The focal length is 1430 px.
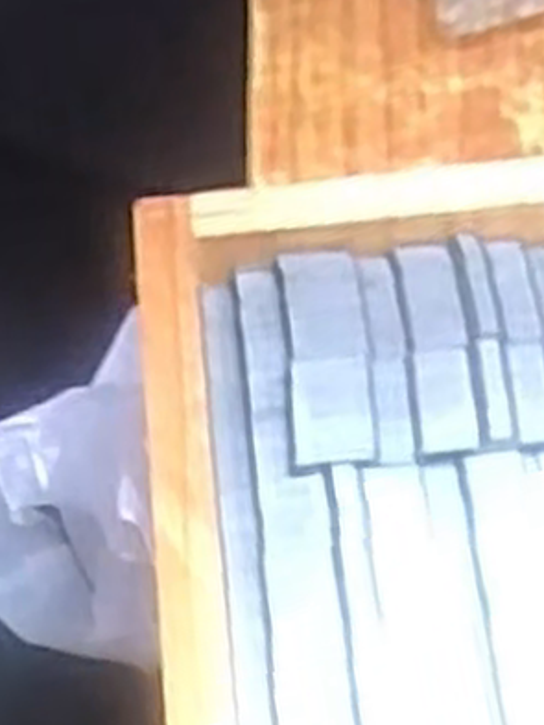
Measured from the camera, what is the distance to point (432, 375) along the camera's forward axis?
29.7 centimetres

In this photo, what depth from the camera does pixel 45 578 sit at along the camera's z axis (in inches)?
26.95

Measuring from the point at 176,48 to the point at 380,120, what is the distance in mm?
447

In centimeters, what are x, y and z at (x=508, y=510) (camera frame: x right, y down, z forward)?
(4.6, 2.9, 28.1)

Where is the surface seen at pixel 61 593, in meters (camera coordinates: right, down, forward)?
(-0.103, 0.112, 0.688)

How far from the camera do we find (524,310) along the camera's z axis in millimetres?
307

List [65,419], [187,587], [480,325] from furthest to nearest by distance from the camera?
[65,419] → [480,325] → [187,587]

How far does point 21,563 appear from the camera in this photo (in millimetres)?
681

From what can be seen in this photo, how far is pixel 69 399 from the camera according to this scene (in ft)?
2.04

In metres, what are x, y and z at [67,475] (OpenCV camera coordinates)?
(-0.089, 0.049, 0.620)

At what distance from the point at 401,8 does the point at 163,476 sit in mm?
165

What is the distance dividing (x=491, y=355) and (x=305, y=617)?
0.227ft

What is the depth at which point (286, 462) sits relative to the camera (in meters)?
0.29

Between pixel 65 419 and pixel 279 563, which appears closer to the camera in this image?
pixel 279 563

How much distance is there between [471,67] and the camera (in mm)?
370

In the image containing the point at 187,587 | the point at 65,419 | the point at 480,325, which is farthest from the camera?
the point at 65,419

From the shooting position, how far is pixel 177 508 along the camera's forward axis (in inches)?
10.46

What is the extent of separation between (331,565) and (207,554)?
0.03 meters

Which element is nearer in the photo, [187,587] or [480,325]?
[187,587]

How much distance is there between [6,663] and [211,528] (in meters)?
0.43

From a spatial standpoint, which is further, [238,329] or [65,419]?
[65,419]

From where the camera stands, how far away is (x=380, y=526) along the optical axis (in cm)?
27.9

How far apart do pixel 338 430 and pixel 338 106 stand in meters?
0.11
